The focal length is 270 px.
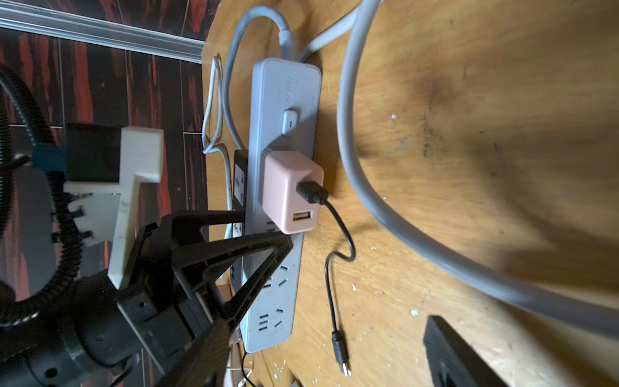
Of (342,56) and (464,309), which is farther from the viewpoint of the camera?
(342,56)

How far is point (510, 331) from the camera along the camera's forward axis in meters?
0.092

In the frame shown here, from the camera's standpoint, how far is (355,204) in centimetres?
16.1

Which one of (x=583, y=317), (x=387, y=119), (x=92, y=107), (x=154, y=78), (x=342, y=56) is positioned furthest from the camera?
(x=154, y=78)

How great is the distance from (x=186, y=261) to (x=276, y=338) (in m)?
0.130

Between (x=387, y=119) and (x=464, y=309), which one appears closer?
(x=464, y=309)

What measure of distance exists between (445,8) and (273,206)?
0.417 feet

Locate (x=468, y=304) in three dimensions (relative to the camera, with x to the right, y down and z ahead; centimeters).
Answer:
(6.3, 4.0, 10.4)

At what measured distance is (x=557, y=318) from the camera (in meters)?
0.069

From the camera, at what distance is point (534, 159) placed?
8.1cm

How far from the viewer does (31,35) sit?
21.61 inches

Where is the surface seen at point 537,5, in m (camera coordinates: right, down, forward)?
(0.070, -0.054, 0.077)

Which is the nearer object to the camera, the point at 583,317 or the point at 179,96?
the point at 583,317

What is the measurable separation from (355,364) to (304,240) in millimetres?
88

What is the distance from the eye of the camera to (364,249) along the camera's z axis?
158 millimetres

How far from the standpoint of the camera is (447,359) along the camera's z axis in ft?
0.256

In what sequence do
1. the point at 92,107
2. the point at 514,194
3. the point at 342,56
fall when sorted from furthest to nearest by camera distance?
the point at 92,107
the point at 342,56
the point at 514,194

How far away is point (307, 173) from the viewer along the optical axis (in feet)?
0.502

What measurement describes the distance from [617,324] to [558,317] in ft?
0.036

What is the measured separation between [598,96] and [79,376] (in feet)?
0.912

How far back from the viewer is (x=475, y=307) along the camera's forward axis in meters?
0.102

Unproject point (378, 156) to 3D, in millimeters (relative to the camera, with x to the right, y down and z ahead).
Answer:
(38, -19, 141)

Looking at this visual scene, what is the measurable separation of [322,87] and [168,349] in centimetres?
18.3
